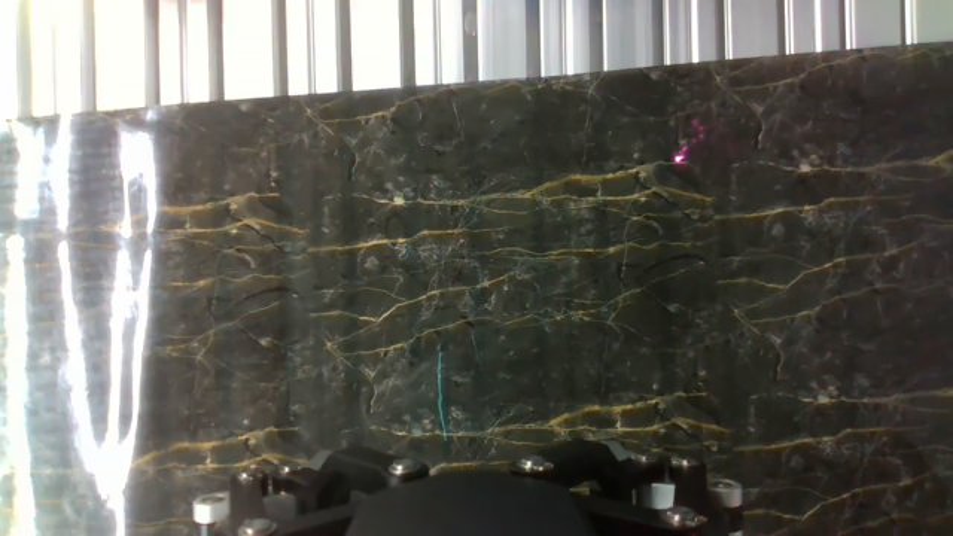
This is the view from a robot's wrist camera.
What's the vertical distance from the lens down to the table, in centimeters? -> 42.8 cm.
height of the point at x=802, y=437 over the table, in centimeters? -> 0.0 cm.
